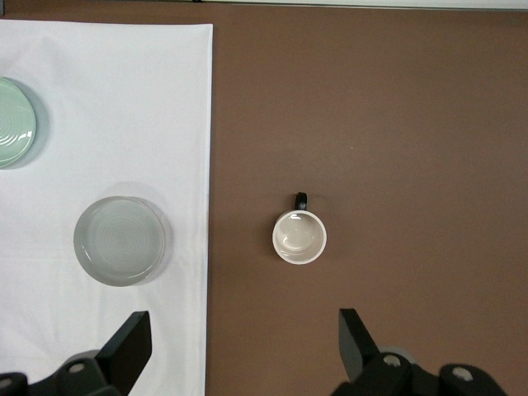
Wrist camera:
To reach the cup, the plate located at x=118, y=234 would have to move horizontally in the image, toward the right.
For the dark handle to get to the plate located at x=118, y=234, it must be dragged across the image to the left.
